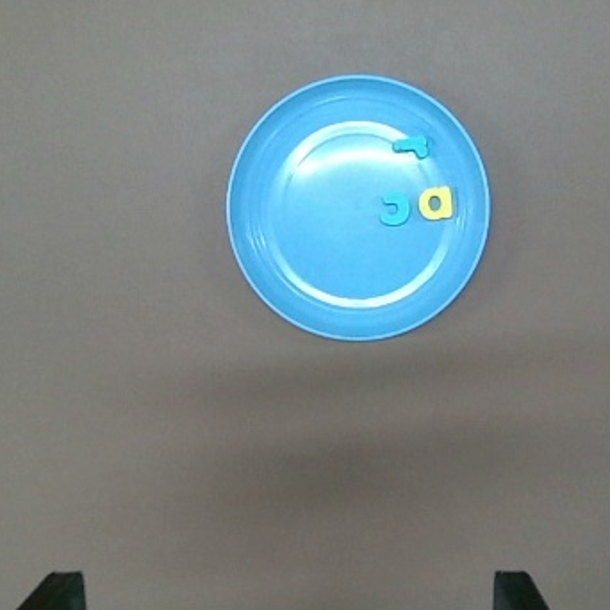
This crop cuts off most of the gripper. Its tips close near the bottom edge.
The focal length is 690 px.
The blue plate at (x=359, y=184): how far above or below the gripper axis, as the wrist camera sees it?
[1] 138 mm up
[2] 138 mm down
1
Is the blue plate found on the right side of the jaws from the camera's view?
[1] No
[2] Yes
2
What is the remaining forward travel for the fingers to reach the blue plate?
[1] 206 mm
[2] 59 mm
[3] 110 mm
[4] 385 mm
4
